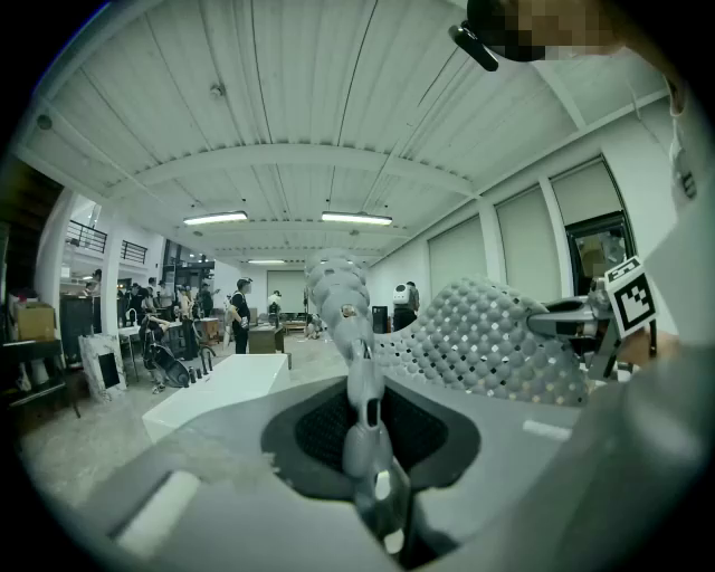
How much distance separates the camera from the point at 312,366 (centimetres)? Round it. Digits only.
=> 284
Along the viewing direction, how far away is the point at 240,200 (centimetres)? Round it. Digits only.
=> 217
At what distance from the camera does the point at 408,172 appear (centimetres)? Round it. Digits only.
=> 167
Distance, the point at 312,366 to the point at 483,259 (centimetres)? Round it. Digits only.
=> 340
Can you tell if the point at 483,259 is closer to the camera than the point at 297,250?
=> Yes.
